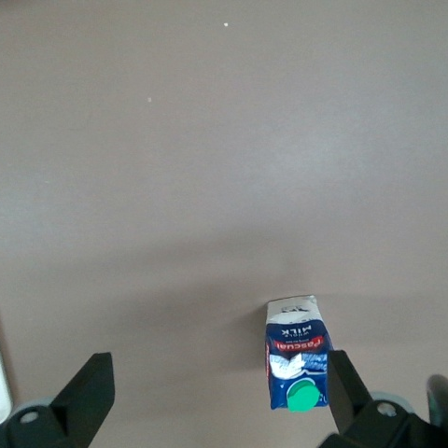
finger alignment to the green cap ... Right: 7.5cm and down: 14.3cm
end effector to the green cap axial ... 20.0cm
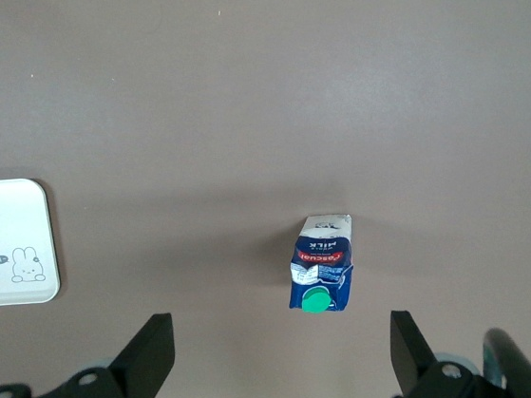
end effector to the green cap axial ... 24.4cm
